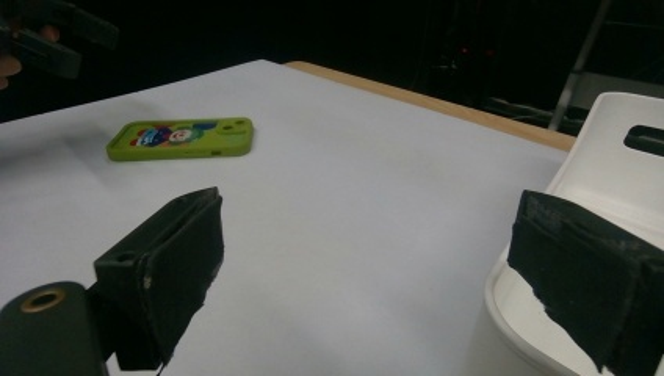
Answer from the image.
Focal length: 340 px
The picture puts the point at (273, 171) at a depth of 0.35 m.
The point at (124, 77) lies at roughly 1.01 m from the camera.
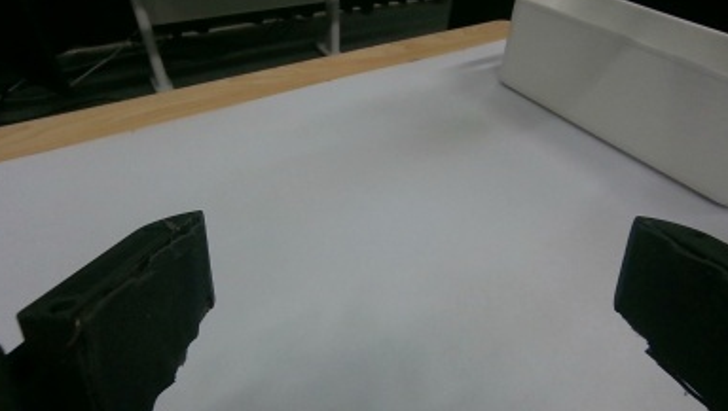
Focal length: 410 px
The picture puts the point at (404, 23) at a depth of 2.35 m.
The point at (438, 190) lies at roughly 0.33 m from the camera.
